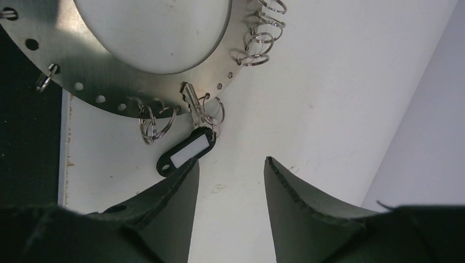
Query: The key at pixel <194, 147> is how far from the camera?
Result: 17.6 centimetres
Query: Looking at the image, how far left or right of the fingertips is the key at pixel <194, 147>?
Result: 2.7 centimetres to the left
